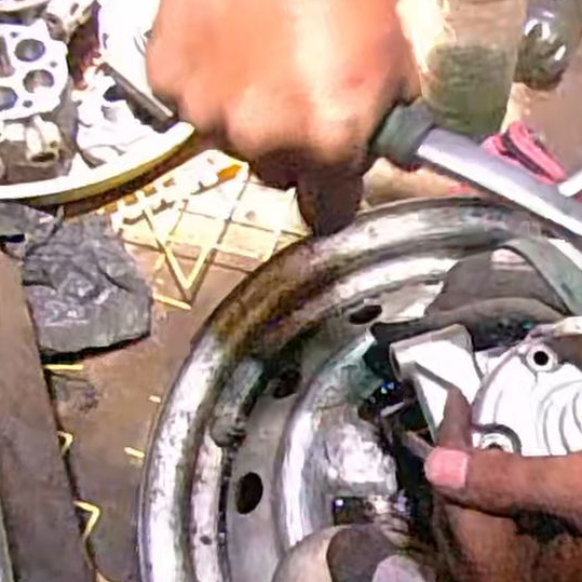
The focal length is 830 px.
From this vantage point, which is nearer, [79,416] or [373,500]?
[373,500]

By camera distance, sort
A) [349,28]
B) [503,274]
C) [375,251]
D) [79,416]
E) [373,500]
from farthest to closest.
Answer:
1. [79,416]
2. [375,251]
3. [373,500]
4. [503,274]
5. [349,28]

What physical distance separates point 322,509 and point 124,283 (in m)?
0.291

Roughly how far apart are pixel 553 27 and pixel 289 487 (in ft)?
1.628

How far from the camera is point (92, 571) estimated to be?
1.892ft

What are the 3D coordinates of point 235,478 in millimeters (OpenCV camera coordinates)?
(-31, 106, 480)

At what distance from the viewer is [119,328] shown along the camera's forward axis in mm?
652

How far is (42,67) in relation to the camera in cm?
66.9

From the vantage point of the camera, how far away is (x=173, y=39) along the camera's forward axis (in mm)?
288

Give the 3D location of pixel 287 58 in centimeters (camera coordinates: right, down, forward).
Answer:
(-0.1, -7.6, 27.1)

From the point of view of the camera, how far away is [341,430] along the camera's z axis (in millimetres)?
473

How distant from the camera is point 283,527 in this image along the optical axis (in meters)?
0.435

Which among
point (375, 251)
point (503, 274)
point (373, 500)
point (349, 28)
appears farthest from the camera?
point (375, 251)

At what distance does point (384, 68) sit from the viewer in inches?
10.93

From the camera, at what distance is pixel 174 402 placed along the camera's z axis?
477mm

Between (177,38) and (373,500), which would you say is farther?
(373,500)

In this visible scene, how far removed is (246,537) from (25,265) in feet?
1.013

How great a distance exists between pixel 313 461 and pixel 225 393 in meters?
0.077

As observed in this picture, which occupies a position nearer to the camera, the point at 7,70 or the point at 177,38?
the point at 177,38

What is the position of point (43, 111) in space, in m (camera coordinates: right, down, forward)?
(-0.192, -0.140, 0.653)

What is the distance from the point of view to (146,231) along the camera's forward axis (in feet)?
2.307

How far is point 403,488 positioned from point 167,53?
27.5cm

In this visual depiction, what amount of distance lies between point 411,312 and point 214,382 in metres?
0.123
